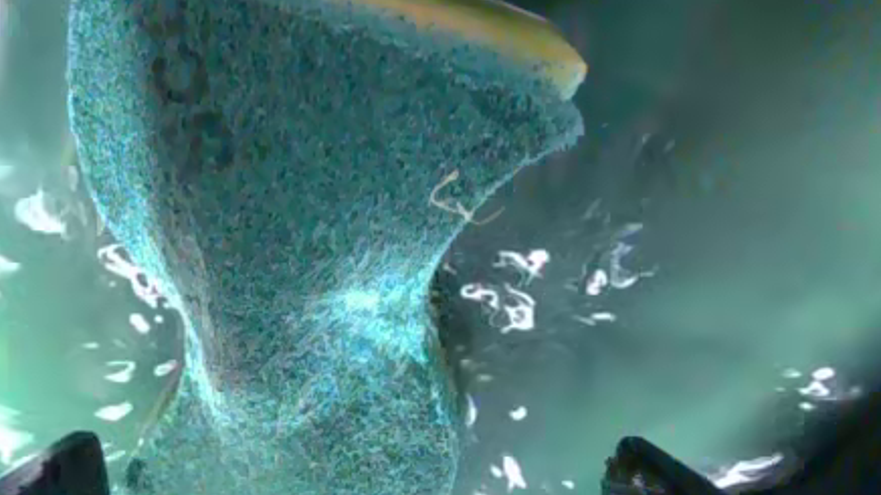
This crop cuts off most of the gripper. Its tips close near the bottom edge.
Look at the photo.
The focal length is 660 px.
Operator: How far are the fingers' ends from the dark teal sponge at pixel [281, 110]? (Unit: cm) Return JSON.
Robot: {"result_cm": 5.2}
